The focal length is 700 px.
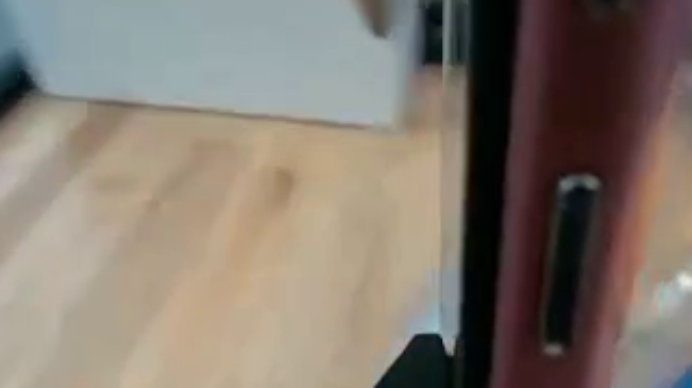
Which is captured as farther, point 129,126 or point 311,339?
point 129,126

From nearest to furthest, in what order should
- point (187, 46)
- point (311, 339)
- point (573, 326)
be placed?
point (573, 326) < point (311, 339) < point (187, 46)

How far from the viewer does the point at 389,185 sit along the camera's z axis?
16.24 inches

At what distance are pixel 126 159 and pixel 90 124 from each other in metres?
0.050

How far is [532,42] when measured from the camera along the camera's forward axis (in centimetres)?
4.4

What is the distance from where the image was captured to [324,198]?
40.7cm

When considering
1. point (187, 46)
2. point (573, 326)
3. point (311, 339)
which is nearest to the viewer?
point (573, 326)

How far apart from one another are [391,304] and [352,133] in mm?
151

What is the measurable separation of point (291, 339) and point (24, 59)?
31.0cm

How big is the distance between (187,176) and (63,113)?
11.9 centimetres

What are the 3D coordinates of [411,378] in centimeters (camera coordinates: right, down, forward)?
(0.8, 2.3, 8.6)

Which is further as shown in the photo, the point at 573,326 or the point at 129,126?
the point at 129,126

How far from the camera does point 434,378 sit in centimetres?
8.7

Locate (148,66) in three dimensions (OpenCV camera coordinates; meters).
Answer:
(-0.125, -0.081, 0.473)

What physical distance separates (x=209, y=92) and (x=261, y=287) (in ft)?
0.560

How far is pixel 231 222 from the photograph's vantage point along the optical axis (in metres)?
0.396

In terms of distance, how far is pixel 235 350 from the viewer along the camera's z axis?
32.4cm

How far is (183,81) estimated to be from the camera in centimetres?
47.3

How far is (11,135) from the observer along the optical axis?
18.61 inches

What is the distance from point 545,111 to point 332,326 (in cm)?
29.4

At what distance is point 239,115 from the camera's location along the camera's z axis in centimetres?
48.0

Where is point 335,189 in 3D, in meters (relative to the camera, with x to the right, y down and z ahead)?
(-0.005, -0.002, 0.412)

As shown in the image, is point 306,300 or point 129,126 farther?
point 129,126
